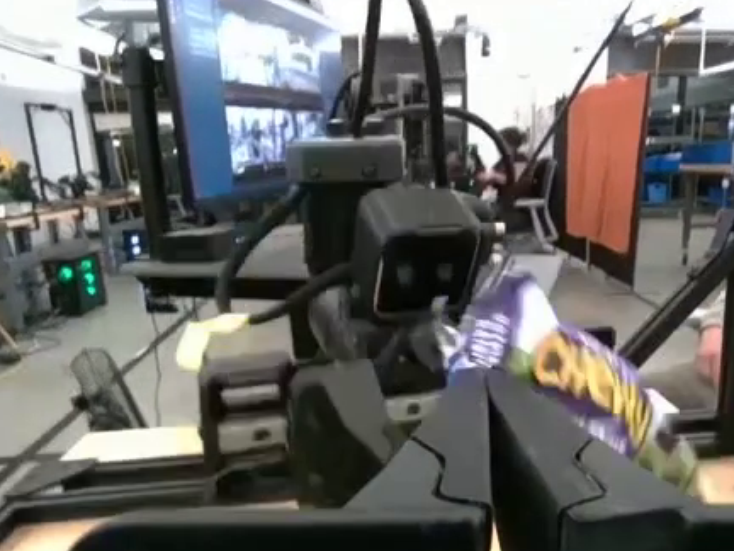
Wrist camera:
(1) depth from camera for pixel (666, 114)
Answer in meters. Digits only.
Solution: 5.09
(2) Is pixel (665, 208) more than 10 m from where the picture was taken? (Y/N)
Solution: N
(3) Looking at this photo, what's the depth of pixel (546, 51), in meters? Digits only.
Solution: 4.89
